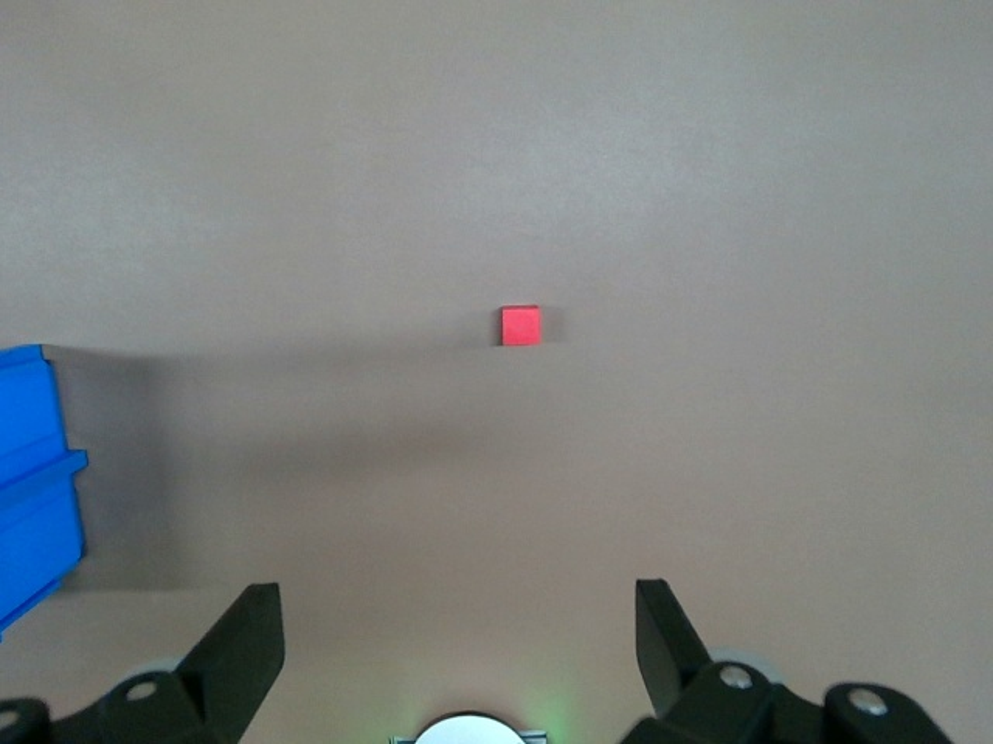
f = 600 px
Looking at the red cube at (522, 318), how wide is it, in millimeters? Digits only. 37
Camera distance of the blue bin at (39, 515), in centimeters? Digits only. 57.9
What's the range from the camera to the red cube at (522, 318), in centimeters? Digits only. 57.1
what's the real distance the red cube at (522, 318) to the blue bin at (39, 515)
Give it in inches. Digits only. 20.0
